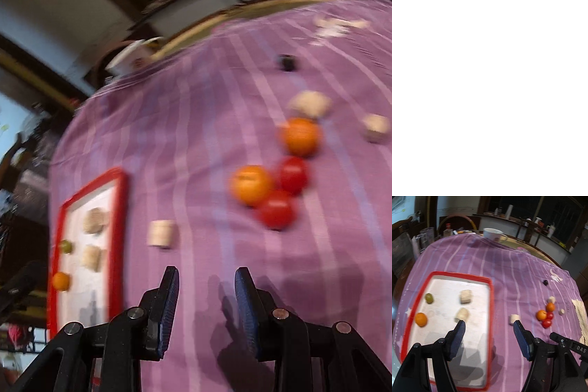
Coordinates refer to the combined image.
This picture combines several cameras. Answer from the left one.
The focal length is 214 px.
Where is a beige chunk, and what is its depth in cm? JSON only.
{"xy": [161, 233], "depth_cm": 20.9}
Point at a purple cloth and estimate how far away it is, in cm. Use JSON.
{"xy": [382, 255], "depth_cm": 11.4}
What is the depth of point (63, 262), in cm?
34.1
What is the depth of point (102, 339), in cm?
6.4
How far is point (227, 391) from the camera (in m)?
0.137
